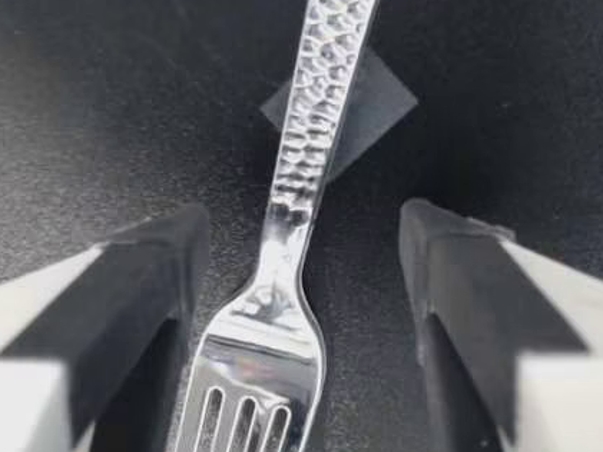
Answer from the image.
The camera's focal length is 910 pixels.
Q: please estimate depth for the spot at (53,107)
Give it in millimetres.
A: Approximately 172 millimetres.
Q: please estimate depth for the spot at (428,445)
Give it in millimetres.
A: Approximately 182 millimetres.
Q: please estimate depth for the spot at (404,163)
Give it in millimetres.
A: Approximately 165 millimetres.
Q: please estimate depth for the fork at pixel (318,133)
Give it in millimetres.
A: Approximately 165 millimetres.
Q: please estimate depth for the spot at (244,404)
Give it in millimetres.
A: Approximately 182 millimetres.
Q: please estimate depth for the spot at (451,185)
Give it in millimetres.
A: Approximately 165 millimetres.
